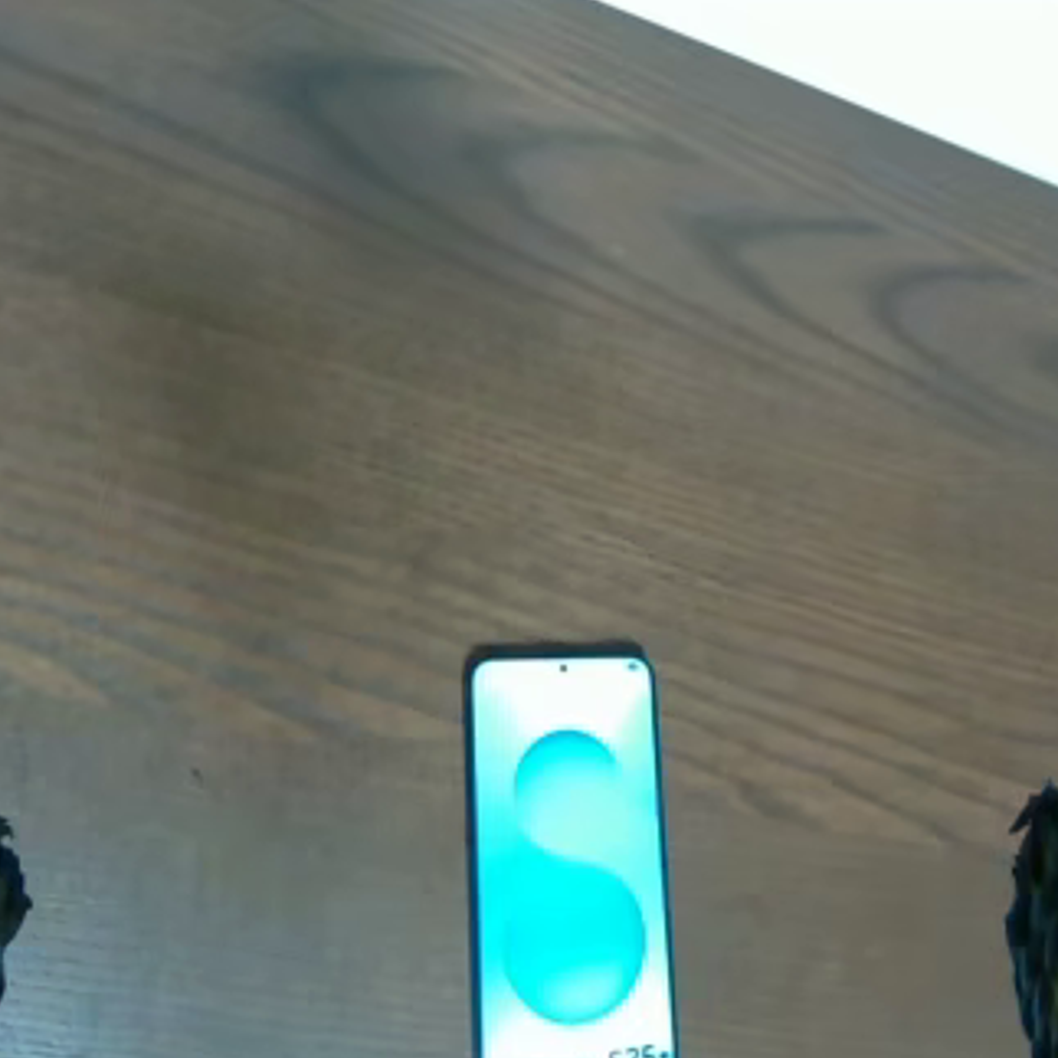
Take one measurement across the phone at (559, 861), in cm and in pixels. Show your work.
Real size ≈ 7.2 cm
Endpoints: (472, 864), (662, 858)
Size in pixels = √((662 − 472)² + (864 − 858)²) = 190 px
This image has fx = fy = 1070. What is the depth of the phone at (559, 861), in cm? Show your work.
Distance = focal length × real size ÷ size in pixels = 1070 × 7.2 ÷ 190 = 40.5 cm
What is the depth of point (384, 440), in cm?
40.7
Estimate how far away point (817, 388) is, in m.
0.484
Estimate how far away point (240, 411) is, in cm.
39.0
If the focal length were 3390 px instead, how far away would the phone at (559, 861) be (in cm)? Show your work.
Distance = focal length × real size ÷ size in pixels = 3390 × 7.2 ÷ 190 = 128.5 cm
